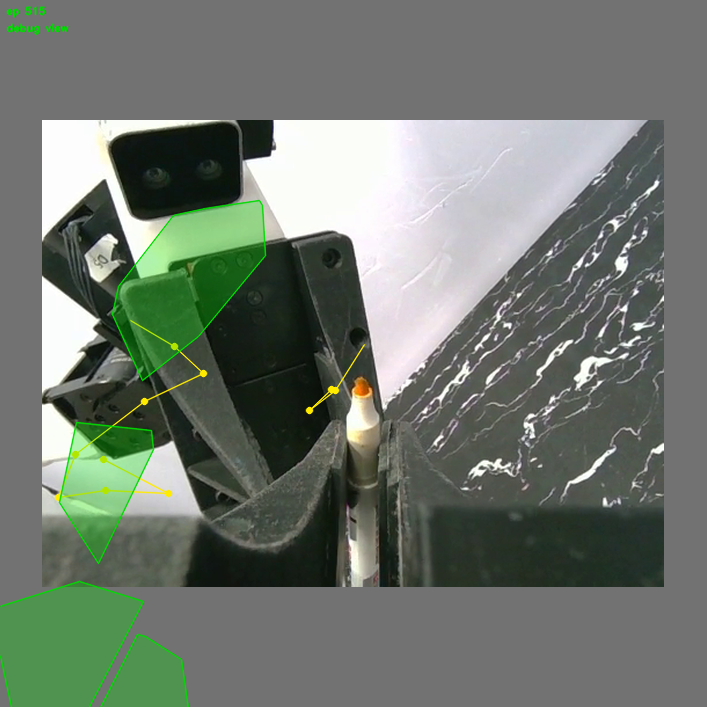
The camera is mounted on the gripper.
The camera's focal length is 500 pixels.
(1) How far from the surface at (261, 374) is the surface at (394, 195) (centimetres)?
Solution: ~52.4 centimeters
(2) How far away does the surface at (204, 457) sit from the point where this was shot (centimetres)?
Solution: ~20.0 centimeters
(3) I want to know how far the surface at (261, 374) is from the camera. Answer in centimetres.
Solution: ~20.3 centimeters
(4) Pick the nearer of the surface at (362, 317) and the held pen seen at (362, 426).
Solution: the held pen seen at (362, 426)
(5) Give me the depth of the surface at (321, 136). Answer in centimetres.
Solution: ~63.1 centimeters
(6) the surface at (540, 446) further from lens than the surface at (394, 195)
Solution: no
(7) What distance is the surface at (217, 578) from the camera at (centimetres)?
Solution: ~3.9 centimeters
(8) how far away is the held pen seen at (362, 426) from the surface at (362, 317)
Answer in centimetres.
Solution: ~8.3 centimeters
